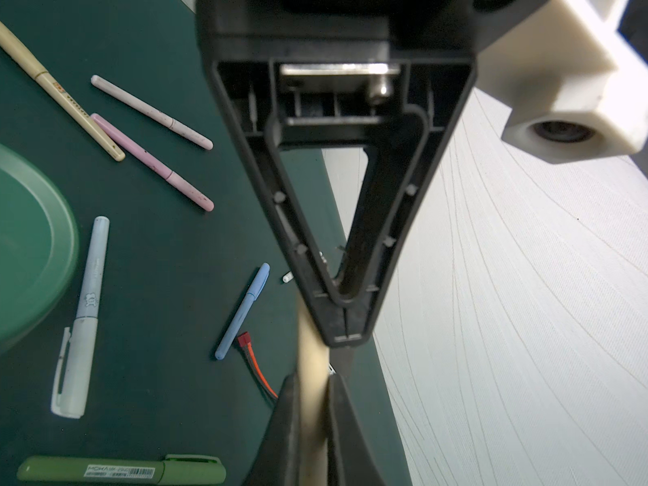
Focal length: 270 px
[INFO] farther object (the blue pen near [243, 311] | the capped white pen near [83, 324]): The blue pen.
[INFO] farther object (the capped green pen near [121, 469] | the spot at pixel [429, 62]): The capped green pen near [121, 469].
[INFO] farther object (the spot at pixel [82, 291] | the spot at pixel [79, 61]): The spot at pixel [79, 61].
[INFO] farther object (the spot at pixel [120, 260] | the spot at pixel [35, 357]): The spot at pixel [120, 260].
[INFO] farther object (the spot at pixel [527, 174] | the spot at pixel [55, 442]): The spot at pixel [527, 174].
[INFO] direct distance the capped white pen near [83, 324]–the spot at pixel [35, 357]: 2.7 centimeters.
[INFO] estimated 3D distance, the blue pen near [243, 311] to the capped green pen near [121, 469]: 15.7 centimeters.
